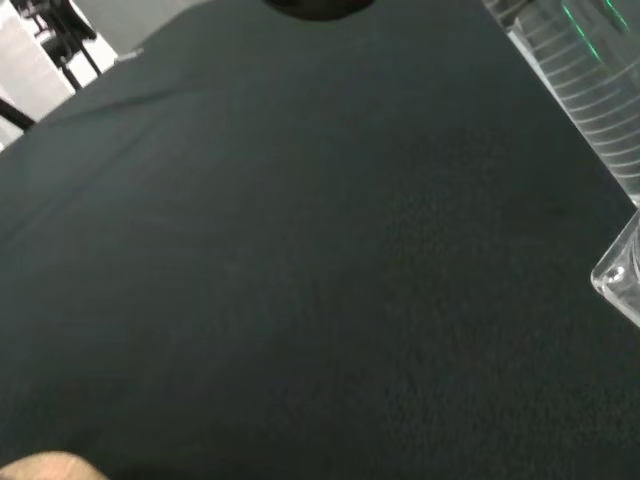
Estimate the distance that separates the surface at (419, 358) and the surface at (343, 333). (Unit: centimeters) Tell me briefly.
The surface at (419, 358) and the surface at (343, 333) sit about 4 cm from each other.
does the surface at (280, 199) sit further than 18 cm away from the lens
Yep.
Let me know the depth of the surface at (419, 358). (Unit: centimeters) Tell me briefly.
The camera sees the surface at (419, 358) at a depth of 22 cm.
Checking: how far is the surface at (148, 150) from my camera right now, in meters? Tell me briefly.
The distance from the camera to the surface at (148, 150) is 0.50 m.
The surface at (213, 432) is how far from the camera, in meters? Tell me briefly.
In camera coordinates, the surface at (213, 432) has a depth of 0.23 m.
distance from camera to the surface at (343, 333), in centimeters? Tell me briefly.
The z-distance from the camera to the surface at (343, 333) is 24 cm.
